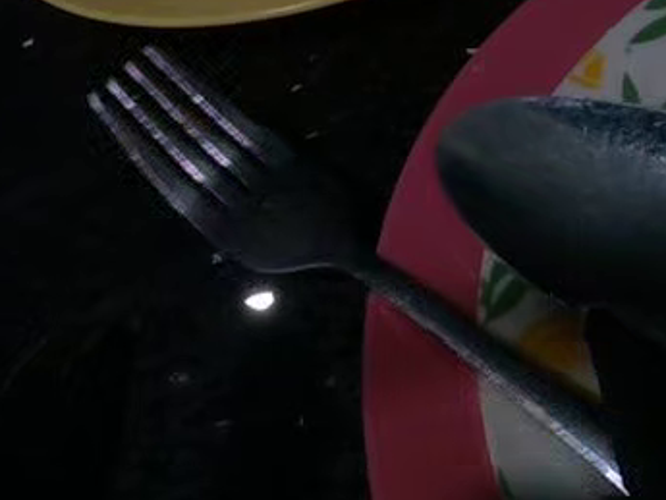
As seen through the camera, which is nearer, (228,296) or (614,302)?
(614,302)

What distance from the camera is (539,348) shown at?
130mm

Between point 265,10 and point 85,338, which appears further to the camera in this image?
point 265,10

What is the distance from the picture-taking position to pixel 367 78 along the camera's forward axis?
0.188 metres

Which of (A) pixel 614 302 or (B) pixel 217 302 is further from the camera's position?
(B) pixel 217 302

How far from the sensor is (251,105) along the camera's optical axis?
7.55 inches

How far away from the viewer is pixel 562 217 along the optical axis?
136 millimetres

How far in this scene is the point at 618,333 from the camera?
0.327ft

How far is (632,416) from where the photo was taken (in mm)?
89

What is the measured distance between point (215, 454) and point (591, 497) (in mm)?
67

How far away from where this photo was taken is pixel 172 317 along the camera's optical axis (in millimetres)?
169

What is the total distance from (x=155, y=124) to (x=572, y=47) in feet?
0.344

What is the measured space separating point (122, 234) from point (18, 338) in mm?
34

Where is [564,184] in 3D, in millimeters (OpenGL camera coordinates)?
(40, 12, -137)

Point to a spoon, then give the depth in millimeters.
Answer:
[651, 221], 130 millimeters

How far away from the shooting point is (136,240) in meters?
0.184

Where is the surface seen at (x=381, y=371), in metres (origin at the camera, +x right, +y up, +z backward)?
(0.008, -0.020, -0.134)

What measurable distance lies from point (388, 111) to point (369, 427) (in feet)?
0.264
